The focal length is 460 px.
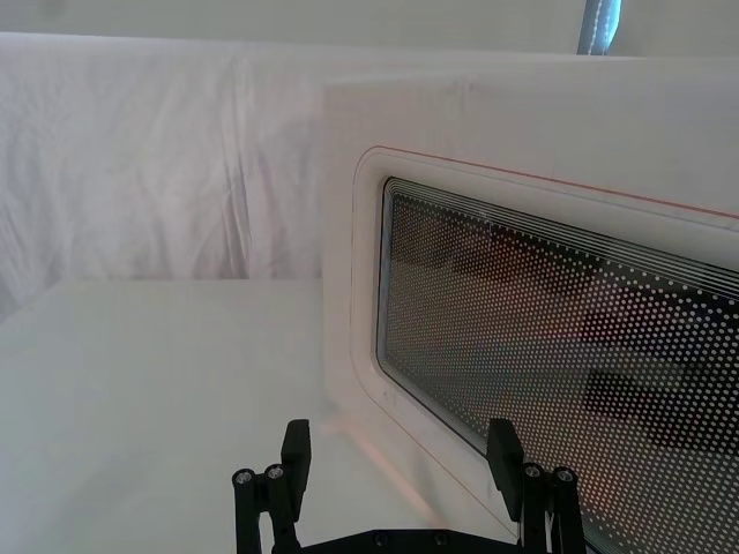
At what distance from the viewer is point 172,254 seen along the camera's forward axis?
2.204 ft

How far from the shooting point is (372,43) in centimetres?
83.4

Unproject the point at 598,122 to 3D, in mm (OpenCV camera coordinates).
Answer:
(71, -49, 143)

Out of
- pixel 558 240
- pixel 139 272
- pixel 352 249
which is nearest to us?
pixel 558 240

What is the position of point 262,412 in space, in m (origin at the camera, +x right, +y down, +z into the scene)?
(-0.090, 0.111, 0.375)

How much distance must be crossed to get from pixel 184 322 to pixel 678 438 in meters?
0.479

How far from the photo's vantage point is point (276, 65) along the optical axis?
60.0 centimetres

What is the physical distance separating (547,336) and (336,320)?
0.170 m

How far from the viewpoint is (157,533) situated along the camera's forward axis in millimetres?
271

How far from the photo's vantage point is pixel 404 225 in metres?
0.249

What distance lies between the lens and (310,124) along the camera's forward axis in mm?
627

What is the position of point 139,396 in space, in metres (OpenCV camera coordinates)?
(-0.201, 0.102, 0.392)

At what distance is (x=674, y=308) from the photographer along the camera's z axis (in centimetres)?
14.6

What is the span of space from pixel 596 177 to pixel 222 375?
36.7cm

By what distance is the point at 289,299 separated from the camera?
0.579m

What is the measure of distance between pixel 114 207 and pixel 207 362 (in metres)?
0.338

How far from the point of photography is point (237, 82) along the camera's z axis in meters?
0.601

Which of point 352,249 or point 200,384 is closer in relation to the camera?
point 352,249

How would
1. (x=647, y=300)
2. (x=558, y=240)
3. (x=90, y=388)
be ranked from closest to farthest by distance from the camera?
(x=647, y=300)
(x=558, y=240)
(x=90, y=388)

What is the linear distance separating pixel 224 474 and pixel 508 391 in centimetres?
21.1

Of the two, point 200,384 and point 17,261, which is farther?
point 17,261

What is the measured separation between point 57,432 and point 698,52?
1.174m
